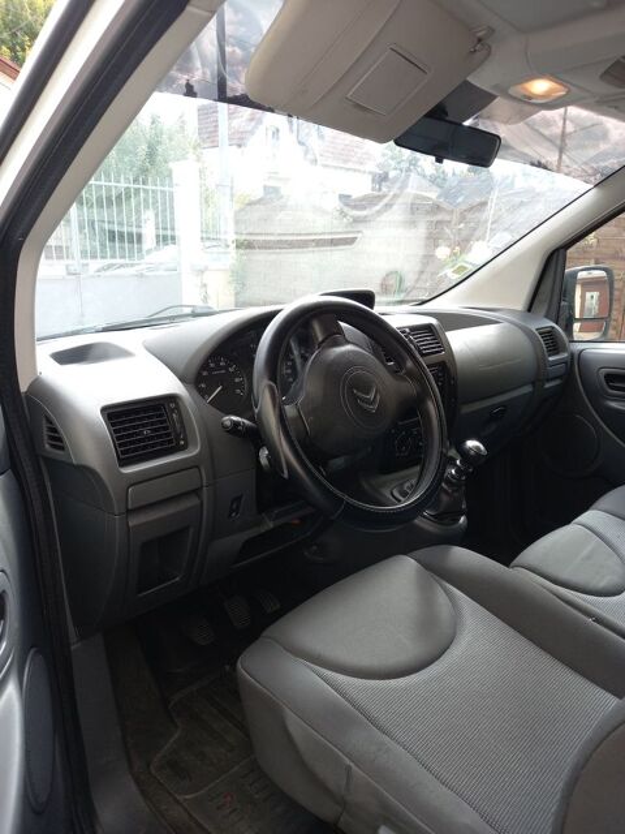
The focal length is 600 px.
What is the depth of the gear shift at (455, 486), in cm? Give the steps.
Edge pixels: (476, 439), (438, 523)
Actual size ≈ 18.9 cm
Size in the image = √((476 − 438)² + (523 − 439)²) = 92 px
Distance from the camera = focal length × actual size / size in the image = 600 × 18.9 / 92 = 123.3 cm
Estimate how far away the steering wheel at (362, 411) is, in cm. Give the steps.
Edge pixels: (349, 298), (349, 522)
Actual size ≈ 36.3 cm
Size in the image = 522 − 298 = 224 px
Distance from the camera = focal length × actual size / size in the image = 600 × 36.3 / 224 = 97.2 cm
